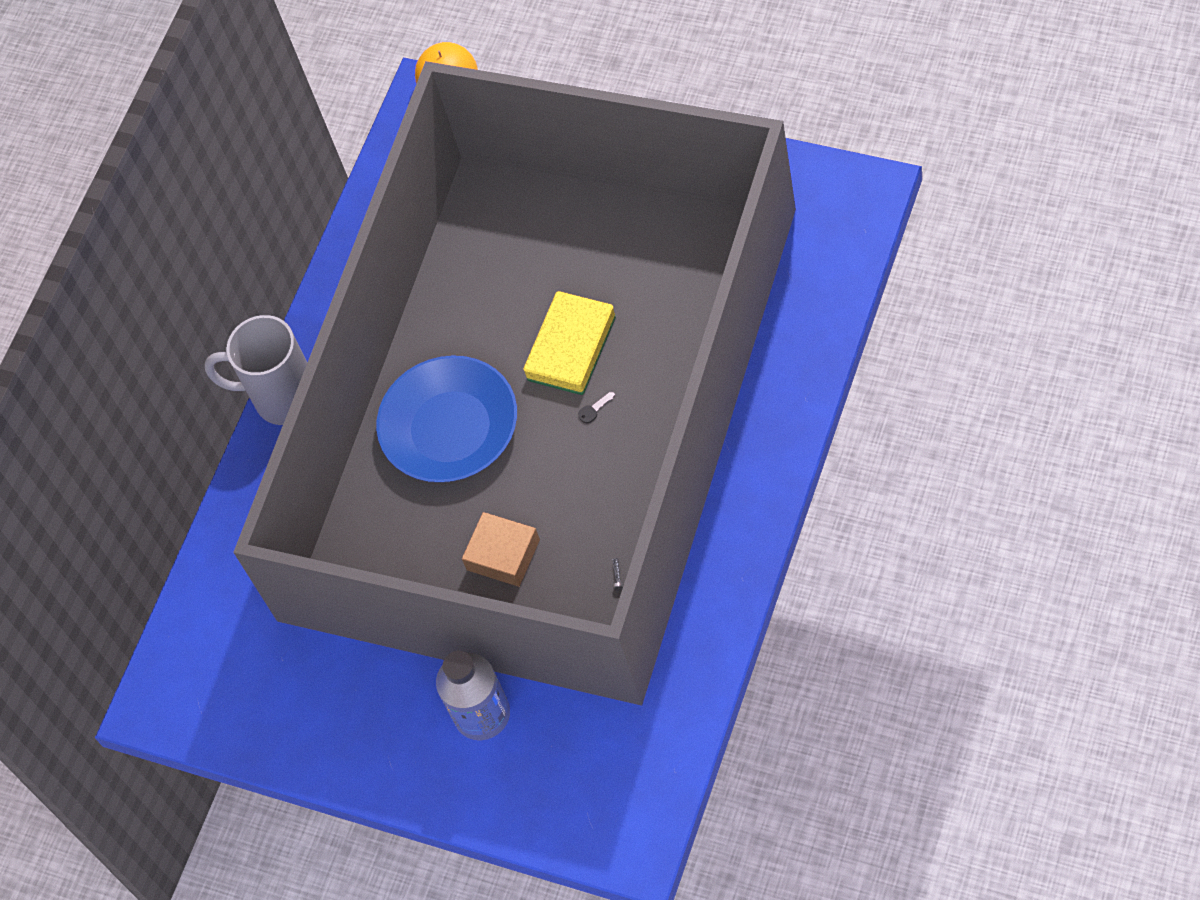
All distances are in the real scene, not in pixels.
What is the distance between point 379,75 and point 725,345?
144.8 centimetres

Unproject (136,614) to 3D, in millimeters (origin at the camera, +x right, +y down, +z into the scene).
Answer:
(-549, 195, 3045)

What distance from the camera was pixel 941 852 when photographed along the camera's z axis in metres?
3.225

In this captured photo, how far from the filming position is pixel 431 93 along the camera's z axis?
278.0 centimetres

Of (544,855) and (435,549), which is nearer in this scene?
(544,855)

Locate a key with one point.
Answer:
[593,409]

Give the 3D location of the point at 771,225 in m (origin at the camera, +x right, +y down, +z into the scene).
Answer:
(0.181, -0.237, 2.717)

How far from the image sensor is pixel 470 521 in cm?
269.9

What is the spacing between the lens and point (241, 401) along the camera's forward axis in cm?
318.4

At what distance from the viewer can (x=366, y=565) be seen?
2.692m

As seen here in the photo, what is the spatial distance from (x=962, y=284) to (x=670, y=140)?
0.955m

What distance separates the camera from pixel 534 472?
2714 mm

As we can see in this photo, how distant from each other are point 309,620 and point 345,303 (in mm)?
329

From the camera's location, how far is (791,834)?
3264 millimetres

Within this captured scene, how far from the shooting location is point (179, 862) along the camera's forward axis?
3.342m

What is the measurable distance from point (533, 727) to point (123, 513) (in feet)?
2.090

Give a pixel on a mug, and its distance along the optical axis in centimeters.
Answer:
[263,365], 279.9 centimeters

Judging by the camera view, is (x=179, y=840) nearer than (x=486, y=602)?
No

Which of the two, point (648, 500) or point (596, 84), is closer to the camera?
point (648, 500)
